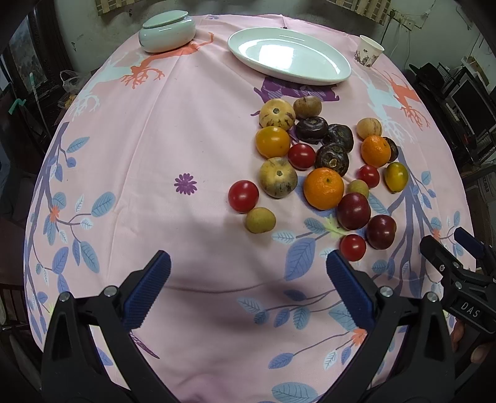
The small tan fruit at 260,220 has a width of 29 millimeters.
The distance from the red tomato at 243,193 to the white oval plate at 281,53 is 342 millimeters.
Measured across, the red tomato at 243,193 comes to 29 millimeters.
